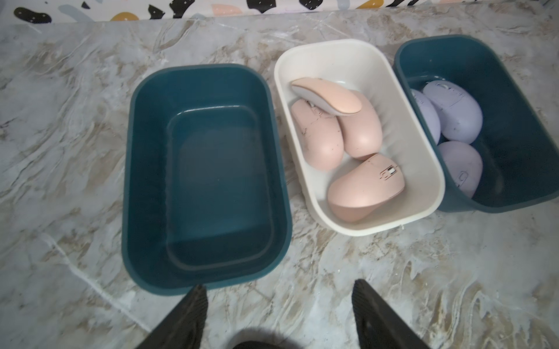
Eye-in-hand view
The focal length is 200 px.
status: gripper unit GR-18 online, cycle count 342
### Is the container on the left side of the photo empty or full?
The container on the left is empty.

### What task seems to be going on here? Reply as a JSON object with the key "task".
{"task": "sorting computer mice into containers by colour"}

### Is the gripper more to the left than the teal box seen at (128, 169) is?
no

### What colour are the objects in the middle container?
The objects in the middle container are pink.

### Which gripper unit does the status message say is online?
The gripper unit online is GR-18.

